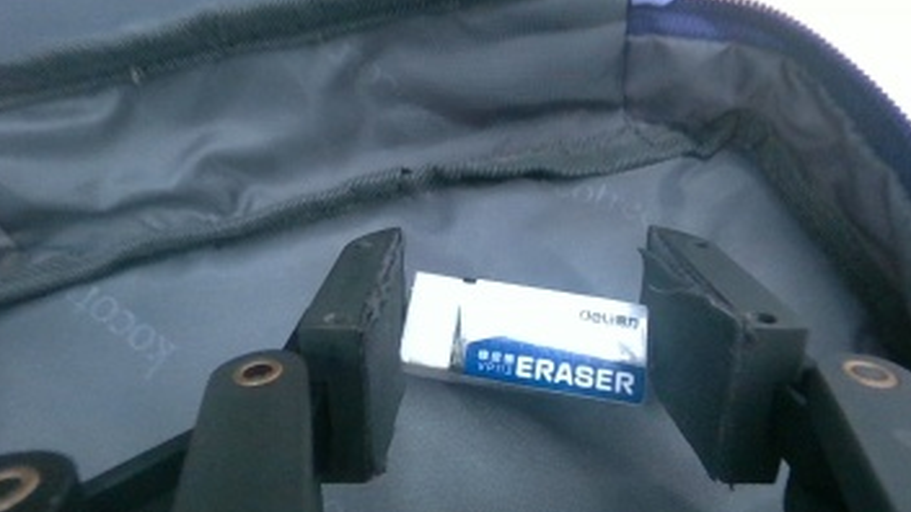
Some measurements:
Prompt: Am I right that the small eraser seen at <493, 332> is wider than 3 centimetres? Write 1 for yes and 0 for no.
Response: 0

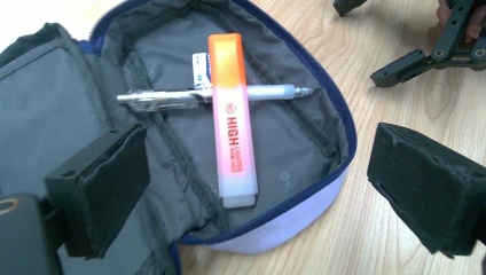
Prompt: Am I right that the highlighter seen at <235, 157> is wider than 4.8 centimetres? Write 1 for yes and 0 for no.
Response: 0

